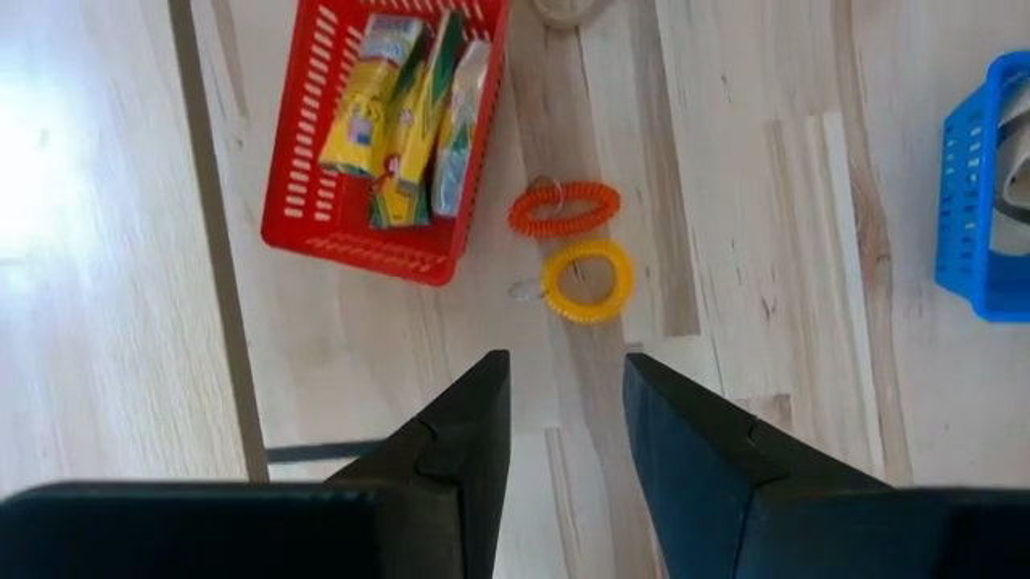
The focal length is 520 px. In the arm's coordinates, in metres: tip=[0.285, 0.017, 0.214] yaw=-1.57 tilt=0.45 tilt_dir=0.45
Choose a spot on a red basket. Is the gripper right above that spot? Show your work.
Red basket: pixel (306, 192)
Where the gripper would land: (609, 343)
Error right in the image: about -0.174 m
Error up in the image: about 0.090 m
Image right, in the arm's axes = (cos(yaw), sin(yaw)) = (cos(-1.57), sin(-1.57)) = (0.001, -1.000)
Image up, in the arm's axes = (-sin(yaw), cos(yaw)) = (1.000, 0.001)
Move = error right * image right + error up * image up = -0.174 * (0.001, -1.000) + 0.090 * (1.000, 0.001) = (0.090, 0.174) m
New position = tip + move = (0.285, 0.017) + (0.090, 0.174) = (0.375, 0.191) m
Length of the move = sqrt(0.090^2 + 0.174^2) = 0.196 m
Lined up (within 0.02 m)? 0.196 >= 0.02, so no
